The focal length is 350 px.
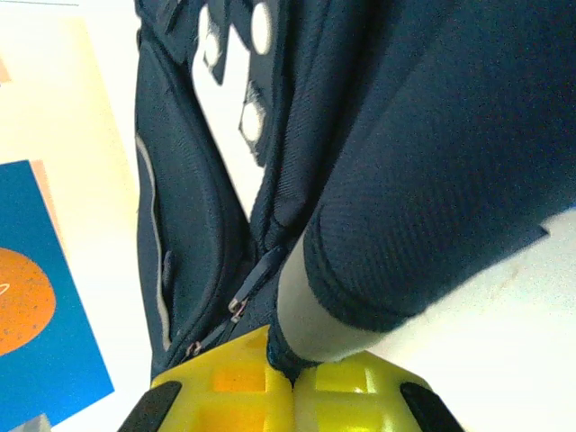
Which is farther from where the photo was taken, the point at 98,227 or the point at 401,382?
the point at 98,227

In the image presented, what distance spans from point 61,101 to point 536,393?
66.7cm

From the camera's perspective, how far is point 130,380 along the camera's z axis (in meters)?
0.626

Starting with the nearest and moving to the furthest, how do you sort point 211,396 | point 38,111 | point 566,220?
point 211,396 < point 566,220 < point 38,111

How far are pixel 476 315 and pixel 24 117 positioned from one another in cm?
63.0

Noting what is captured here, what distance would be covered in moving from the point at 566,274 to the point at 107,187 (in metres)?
0.616

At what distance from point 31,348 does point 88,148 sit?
12.74 inches

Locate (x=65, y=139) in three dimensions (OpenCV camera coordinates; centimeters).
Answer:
(-35.1, -12.1, 55.6)

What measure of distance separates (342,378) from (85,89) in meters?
0.649

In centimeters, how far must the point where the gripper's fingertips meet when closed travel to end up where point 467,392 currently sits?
17.3

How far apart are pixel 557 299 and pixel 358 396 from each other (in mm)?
145

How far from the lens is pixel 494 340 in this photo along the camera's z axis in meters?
0.187

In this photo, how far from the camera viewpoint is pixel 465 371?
0.676 feet

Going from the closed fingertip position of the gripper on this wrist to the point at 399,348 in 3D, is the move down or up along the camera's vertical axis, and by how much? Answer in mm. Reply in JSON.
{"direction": "down", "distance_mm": 58}

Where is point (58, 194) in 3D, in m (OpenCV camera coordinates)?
(-0.359, -0.033, 0.553)

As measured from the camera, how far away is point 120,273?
60.9cm

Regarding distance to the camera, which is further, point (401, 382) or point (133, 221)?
point (133, 221)

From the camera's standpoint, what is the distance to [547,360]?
0.169m

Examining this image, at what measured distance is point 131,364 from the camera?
0.625m

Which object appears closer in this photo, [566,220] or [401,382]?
[401,382]

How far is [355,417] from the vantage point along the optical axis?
0.060 m

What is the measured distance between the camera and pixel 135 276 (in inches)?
24.56

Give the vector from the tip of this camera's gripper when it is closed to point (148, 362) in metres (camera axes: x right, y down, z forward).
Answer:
(-0.253, 0.234, 0.550)

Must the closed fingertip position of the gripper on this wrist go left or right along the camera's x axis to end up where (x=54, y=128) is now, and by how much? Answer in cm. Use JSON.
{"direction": "left", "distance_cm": 36.3}

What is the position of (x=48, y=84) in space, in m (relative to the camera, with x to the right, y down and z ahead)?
(-0.368, -0.204, 0.541)

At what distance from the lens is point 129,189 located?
24.13 inches

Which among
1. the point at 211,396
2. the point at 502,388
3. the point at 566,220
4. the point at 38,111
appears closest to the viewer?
the point at 211,396
